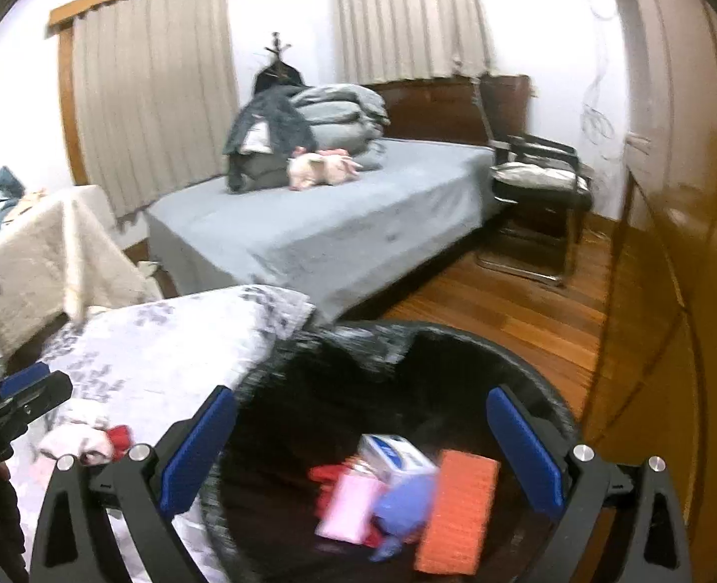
Query: Who is nearer to the camera, the black chair located at <540, 177> or pixel <129, 485>?
Result: In the comparison between the black chair located at <540, 177> and pixel <129, 485>, the closer to the camera is pixel <129, 485>.
Query: Checking: how far is the blue wad located at <405, 497> from my camera right now in centimeters?
Result: In this image, the depth of the blue wad located at <405, 497> is roughly 23.5cm.
Query: Is the pink plush toy located at <321, 169> more distant from the camera than 300cm? Write 1 for yes and 0 for no.
Result: 0
Query: Which is the more faraway one, the pink bag located at <348, 507> or the white-and-blue box located at <395, 457>?
Result: Checking the pink bag located at <348, 507> against the white-and-blue box located at <395, 457>, the farther from the camera turns out to be the white-and-blue box.
